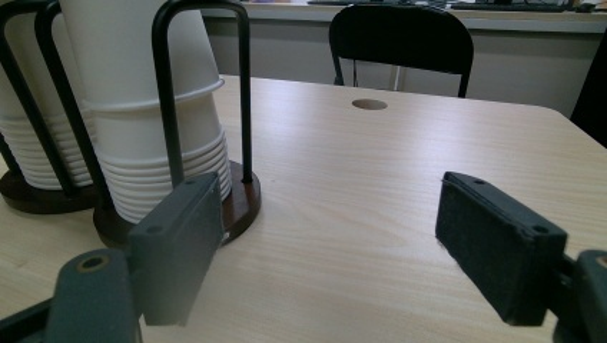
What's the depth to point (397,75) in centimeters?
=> approx. 144.5 cm
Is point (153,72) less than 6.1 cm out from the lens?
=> no
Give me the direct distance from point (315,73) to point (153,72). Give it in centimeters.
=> approx. 146.0 cm
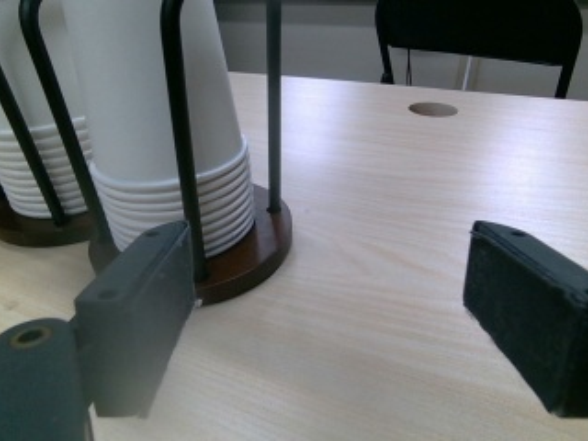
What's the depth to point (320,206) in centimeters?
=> approx. 25.6 cm
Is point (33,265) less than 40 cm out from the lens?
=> yes
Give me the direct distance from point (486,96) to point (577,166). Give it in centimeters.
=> approx. 18.0 cm
